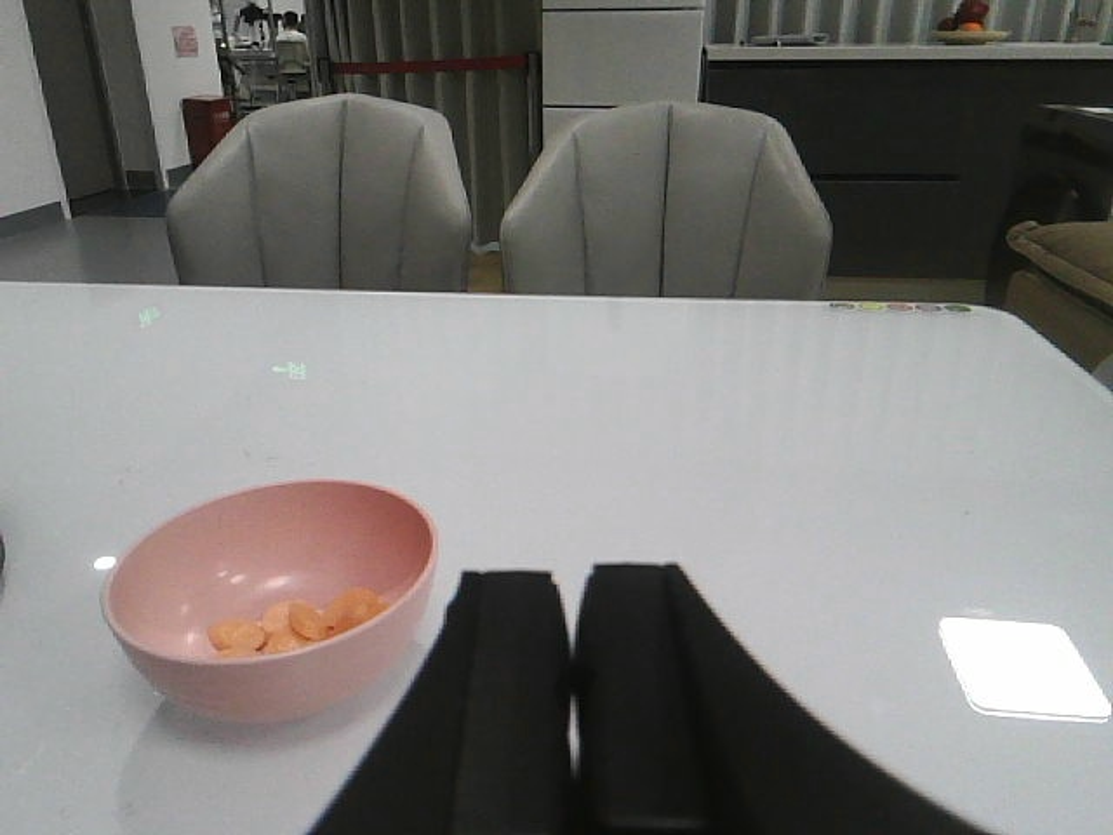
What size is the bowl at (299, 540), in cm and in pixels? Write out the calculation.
Real size ≈ 12.6 cm
Edges: (131, 659), (436, 537)
Size in the image = sqrt((436 - 131)^2 + (659 - 537)^2) = 328 px
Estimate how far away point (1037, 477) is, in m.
0.556
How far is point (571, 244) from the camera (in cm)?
130.1
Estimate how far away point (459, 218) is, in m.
1.289
